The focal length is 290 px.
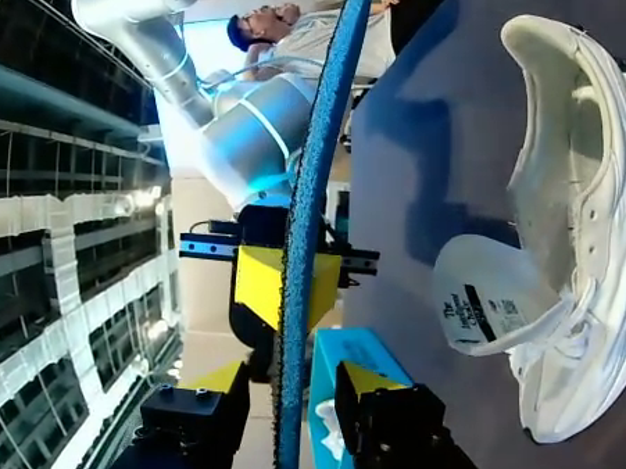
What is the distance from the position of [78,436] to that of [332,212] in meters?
5.206

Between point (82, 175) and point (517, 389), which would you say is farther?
point (82, 175)

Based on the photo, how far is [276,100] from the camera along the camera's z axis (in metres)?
0.325

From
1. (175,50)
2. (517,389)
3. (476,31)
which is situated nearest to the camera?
(517,389)

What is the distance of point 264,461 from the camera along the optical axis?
162.2cm

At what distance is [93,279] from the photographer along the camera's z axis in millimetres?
4085

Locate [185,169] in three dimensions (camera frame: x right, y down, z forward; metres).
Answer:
(-1.010, -0.528, 2.151)

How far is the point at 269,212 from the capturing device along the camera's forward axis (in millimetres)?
205

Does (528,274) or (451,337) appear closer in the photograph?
(451,337)

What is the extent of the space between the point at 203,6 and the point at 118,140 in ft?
14.329

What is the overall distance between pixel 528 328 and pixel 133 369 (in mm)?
6636

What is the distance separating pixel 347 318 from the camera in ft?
3.113

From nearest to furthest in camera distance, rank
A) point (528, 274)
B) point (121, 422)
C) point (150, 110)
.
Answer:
point (528, 274)
point (121, 422)
point (150, 110)

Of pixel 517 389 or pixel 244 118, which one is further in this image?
pixel 244 118

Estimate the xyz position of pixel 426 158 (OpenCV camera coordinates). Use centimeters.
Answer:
(19.4, -13.0, 46.3)

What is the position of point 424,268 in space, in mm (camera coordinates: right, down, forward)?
(186, 55, 465)

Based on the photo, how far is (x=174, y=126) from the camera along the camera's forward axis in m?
1.701

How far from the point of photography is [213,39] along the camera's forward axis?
1386 mm

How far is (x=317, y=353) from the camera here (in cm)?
70.2

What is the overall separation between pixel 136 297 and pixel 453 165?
20.419 feet

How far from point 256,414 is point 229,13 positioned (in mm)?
3323

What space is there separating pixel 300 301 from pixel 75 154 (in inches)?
218.81

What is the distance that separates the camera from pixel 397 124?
1.916 ft
